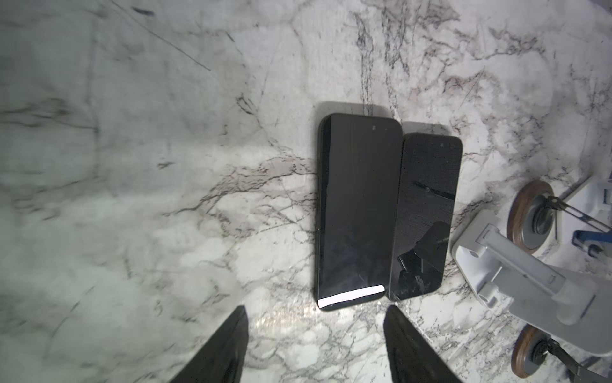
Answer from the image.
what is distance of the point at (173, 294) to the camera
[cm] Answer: Somewhere near 13.7 centimeters.
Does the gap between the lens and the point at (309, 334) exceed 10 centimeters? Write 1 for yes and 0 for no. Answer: 1
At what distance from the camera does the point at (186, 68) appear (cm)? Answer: About 12.2 centimeters.
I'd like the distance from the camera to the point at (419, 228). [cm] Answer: 19.9 centimeters from the camera.
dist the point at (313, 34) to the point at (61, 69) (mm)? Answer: 136 millimeters or so.
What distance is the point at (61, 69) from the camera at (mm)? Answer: Estimated at 104 millimeters.
